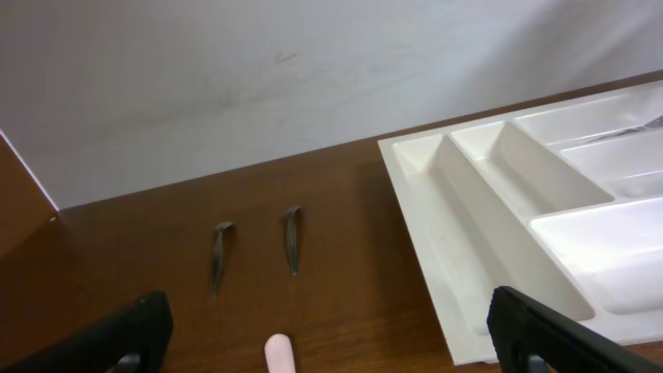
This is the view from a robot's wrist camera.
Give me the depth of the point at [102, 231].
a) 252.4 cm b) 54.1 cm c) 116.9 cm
b

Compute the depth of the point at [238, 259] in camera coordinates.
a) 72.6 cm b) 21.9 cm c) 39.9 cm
c

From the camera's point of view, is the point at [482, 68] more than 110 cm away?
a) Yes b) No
b

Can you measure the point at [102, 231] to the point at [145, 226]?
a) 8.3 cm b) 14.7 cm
a

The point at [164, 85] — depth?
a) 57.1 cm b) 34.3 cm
a

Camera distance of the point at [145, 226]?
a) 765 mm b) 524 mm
b

